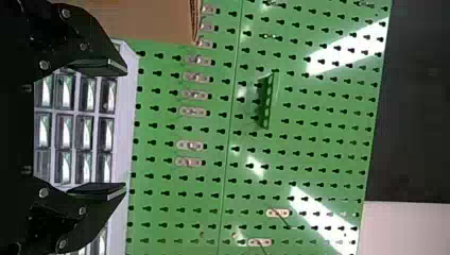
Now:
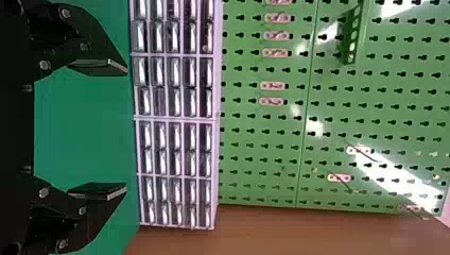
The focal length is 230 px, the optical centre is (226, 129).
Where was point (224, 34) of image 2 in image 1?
[139, 88]
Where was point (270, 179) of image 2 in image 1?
[186, 247]
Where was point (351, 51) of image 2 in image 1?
[266, 116]
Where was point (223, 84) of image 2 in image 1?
[135, 141]
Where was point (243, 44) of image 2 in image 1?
[159, 100]
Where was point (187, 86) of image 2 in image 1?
[80, 149]
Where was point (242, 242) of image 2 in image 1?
out of view
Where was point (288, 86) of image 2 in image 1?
[206, 146]
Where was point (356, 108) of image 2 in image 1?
[273, 171]
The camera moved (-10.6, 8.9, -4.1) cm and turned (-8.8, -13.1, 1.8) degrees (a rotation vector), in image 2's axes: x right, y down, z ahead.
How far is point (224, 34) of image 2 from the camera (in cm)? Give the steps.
Same point in image 1: (139, 88)
Lens distortion: small
Without the rotation = (139, 88) rotated by (8.8, 13.1, -1.8) degrees = (191, 56)
Shift in x = 191 - 224 = -33 px
Pixels from centre = 191 - 226 = -35 px
Depth = (focal length * move right - pixels from centre * move ahead) / shift = (230 * (-10.6) - (-35) * (-4.1)) / (-33) = (-2438 - 143.5) / (-33) = -2581.5 / (-33) = 78.2 cm
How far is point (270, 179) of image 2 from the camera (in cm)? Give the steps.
Same point in image 1: (186, 247)
Lens distortion: small
Without the rotation = (186, 247) rotated by (8.8, 13.1, -1.8) degrees = (243, 205)
Shift in x = 243 - 270 = -27 px
Pixels from centre = 243 - 226 = 17 px
Depth = (focal length * move right - pixels from centre * move ahead) / shift = (230 * (-10.6) - 17 * (-4.1)) / (-27) = (-2438 - (-69.7)) / (-27) = -2368.3 / (-27) = 87.7 cm
